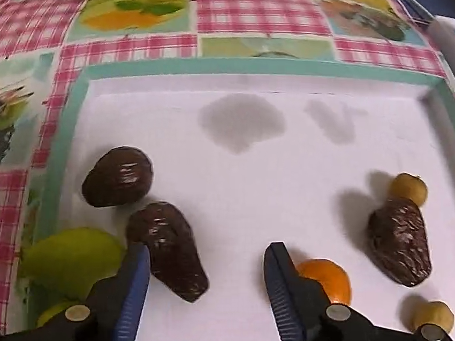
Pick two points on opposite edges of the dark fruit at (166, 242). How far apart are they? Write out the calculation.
Real span ≈ 5.3 cm
Edge pixels: (141, 210), (205, 291)
Apparent span = √((205 − 141)² + (291 − 210)²) = 103 px
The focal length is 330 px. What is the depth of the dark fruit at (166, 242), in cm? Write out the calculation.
Depth = focal length × real span / apparent span = 330 × 5.3 / 103 = 17.0 cm
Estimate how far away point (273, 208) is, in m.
0.19
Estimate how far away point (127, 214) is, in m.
0.19
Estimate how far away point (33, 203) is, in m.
0.20
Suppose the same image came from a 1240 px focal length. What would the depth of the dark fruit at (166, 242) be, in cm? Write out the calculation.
Depth = focal length × real span / apparent span = 1240 × 5.3 / 103 = 63.8 cm
